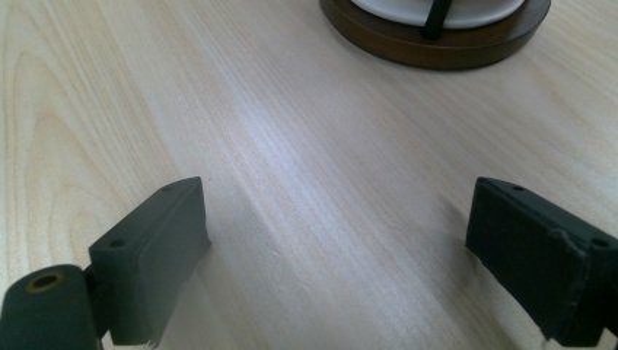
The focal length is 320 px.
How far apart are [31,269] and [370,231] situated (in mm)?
108

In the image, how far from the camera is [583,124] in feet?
0.402

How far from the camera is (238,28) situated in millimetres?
151

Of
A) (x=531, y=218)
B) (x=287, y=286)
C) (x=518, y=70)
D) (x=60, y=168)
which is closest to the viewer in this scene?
(x=531, y=218)

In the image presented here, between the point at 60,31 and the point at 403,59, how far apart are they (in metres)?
0.162

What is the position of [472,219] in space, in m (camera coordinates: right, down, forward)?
(0.045, 0.012, 0.086)

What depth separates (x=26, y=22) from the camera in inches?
6.10

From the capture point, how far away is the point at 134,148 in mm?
119

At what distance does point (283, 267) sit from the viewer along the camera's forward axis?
0.098 meters

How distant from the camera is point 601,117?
124 millimetres

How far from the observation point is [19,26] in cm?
15.3

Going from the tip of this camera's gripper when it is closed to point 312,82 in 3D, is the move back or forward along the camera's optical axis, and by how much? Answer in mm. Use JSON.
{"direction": "forward", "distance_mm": 22}

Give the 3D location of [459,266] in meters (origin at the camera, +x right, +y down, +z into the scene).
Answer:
(0.047, 0.028, 0.098)

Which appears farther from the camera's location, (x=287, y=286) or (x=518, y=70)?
(x=518, y=70)

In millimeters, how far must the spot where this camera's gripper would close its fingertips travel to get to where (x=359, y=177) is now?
11

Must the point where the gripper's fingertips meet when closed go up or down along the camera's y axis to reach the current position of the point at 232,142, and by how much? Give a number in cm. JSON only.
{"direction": "up", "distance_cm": 1.9}

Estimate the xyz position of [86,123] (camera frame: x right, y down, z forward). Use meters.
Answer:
(-0.088, -0.020, 0.125)

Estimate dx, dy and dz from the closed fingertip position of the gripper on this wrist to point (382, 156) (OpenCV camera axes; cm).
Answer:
(1.8, -1.3, 0.4)

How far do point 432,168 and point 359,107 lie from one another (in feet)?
0.122

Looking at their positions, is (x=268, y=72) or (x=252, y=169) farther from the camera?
(x=268, y=72)

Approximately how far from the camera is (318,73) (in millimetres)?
137

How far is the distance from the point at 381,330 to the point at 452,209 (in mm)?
46

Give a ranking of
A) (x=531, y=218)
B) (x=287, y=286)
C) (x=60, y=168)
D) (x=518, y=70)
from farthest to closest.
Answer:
(x=518, y=70)
(x=60, y=168)
(x=287, y=286)
(x=531, y=218)

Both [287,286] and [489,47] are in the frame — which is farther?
[489,47]

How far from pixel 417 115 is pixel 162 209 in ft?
0.323

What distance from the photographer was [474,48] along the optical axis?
4.98 inches
